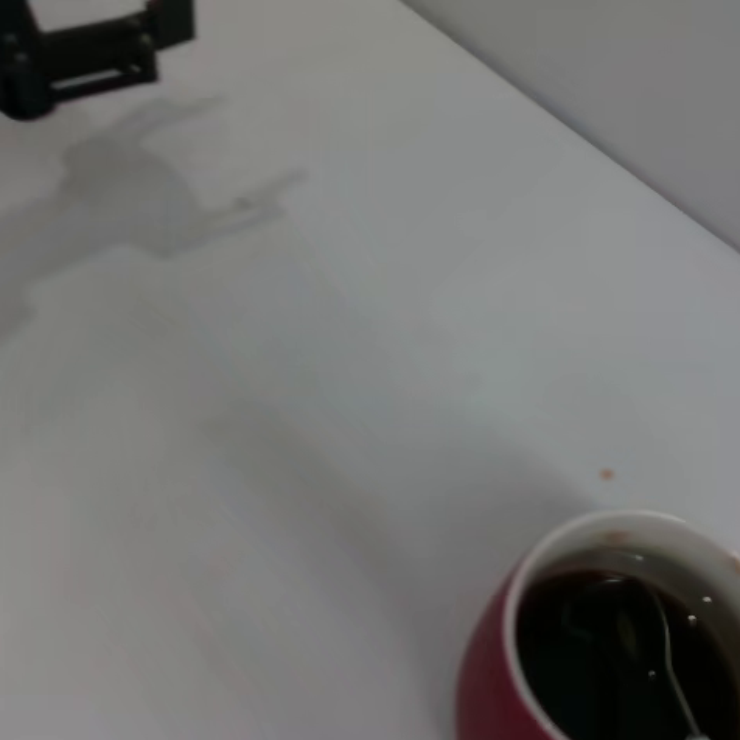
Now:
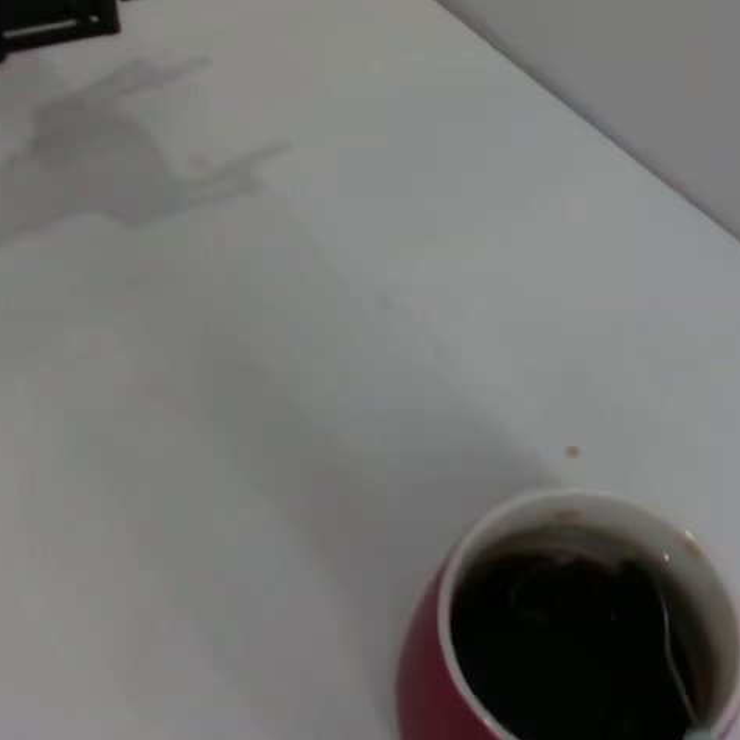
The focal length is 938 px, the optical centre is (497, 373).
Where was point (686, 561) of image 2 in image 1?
[731, 578]
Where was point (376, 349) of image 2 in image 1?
[408, 376]
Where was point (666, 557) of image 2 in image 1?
[710, 574]
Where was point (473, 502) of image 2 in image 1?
[510, 523]
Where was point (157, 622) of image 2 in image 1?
[215, 649]
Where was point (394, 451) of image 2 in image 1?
[431, 475]
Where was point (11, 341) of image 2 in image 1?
[55, 378]
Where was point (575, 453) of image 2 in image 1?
[610, 475]
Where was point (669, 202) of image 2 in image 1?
[680, 225]
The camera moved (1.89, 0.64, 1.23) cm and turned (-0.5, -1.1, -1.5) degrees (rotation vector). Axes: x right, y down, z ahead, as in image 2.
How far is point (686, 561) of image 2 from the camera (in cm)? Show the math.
Same point in image 1: (731, 578)
Lens distortion: small
With the camera's turn undone = (731, 578) rotated by (0.5, 1.1, 1.5) degrees = (744, 577)
Disparity in x = 744 - 686 = 58 px
Pixels from centre = 744 - 497 = 247 px
Depth = (focal length · move right - pixels from centre · move ahead) / disparity = (938 · 1.89 - 247 · 1.23) / 58 = (1772.82 - 303.81) / 58 = 1469.01 / 58 = 25.3 cm
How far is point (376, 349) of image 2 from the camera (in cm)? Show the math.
Same point in image 1: (408, 376)
Lens distortion: small
With the camera's turn undone = (408, 376) rotated by (0.5, 1.1, 1.5) degrees = (426, 366)
Disparity in x = 426 - 376 = 50 px
Pixels from centre = 426 - 497 = -71 px
Depth = (focal length · move right - pixels from centre · move ahead) / disparity = (938 · 1.89 - (-71) · 1.23) / 50 = (1772.82 - (-87.33)) / 50 = 1860.15 / 50 = 37.2 cm
